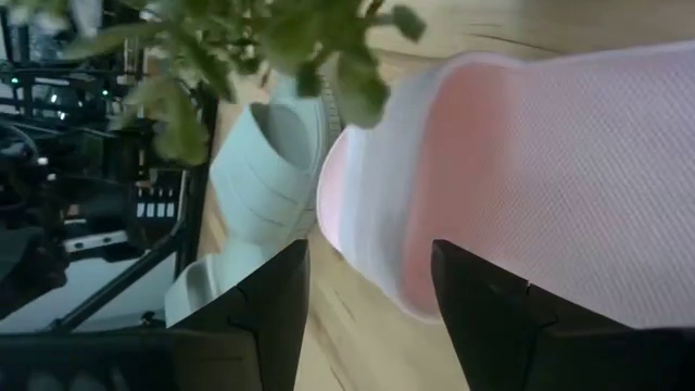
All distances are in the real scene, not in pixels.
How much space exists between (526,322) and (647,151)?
3.66 inches

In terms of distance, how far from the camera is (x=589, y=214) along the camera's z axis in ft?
0.42

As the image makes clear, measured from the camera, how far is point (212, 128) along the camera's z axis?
1.770 feet

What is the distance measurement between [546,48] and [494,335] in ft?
0.40

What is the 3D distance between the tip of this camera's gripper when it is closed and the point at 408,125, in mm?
56

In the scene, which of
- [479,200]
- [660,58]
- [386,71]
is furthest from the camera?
[386,71]

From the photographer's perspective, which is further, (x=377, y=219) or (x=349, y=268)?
(x=349, y=268)

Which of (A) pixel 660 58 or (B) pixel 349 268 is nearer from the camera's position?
(A) pixel 660 58

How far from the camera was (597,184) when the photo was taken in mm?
126

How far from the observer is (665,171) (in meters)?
0.11

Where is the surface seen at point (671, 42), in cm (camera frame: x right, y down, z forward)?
(10.3, -4.7, 11.1)

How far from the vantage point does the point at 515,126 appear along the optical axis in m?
0.15

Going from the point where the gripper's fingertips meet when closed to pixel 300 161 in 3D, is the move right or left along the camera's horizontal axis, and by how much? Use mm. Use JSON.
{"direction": "left", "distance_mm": 43}

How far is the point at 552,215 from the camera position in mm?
140

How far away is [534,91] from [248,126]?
0.660ft

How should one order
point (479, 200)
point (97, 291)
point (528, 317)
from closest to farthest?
point (528, 317) → point (479, 200) → point (97, 291)

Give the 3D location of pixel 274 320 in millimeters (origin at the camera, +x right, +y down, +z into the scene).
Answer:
(-13, 23, 65)

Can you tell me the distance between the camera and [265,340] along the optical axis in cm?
6.0

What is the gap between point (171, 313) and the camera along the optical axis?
486mm

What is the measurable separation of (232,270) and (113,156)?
0.864ft

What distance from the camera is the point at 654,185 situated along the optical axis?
11.4 cm

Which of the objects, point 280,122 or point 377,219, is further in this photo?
point 280,122

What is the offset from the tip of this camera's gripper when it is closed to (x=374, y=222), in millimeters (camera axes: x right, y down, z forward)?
(2, -6, 48)

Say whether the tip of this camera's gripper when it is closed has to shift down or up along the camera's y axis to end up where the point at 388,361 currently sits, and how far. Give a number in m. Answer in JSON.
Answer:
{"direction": "down", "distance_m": 0.085}

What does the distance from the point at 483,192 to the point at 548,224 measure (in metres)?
0.03

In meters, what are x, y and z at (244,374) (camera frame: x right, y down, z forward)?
(-0.015, 0.027, 0.052)

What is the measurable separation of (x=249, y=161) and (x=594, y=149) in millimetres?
214
